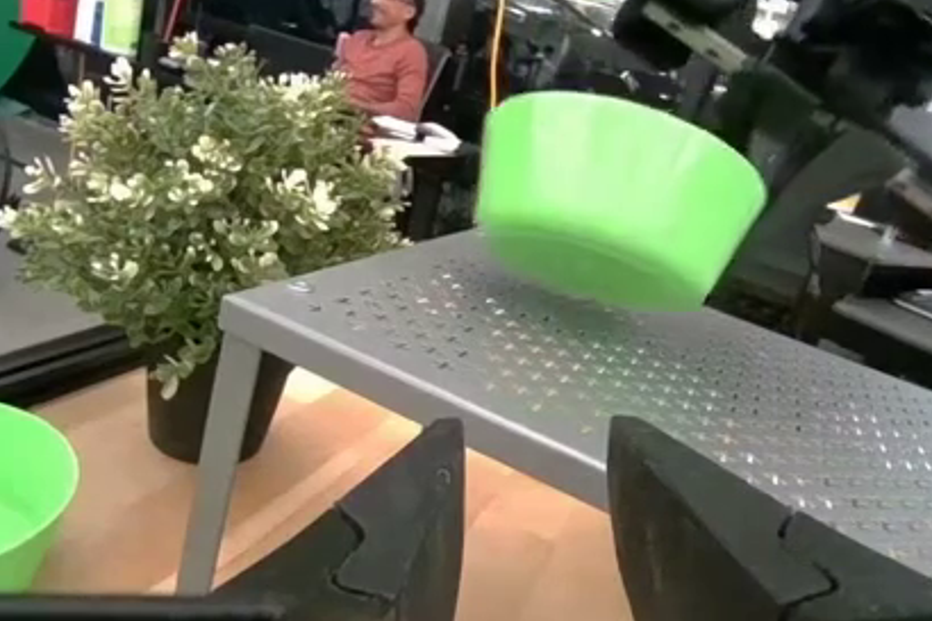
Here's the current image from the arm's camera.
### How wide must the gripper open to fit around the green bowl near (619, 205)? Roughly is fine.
4in

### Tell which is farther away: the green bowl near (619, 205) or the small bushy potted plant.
The small bushy potted plant

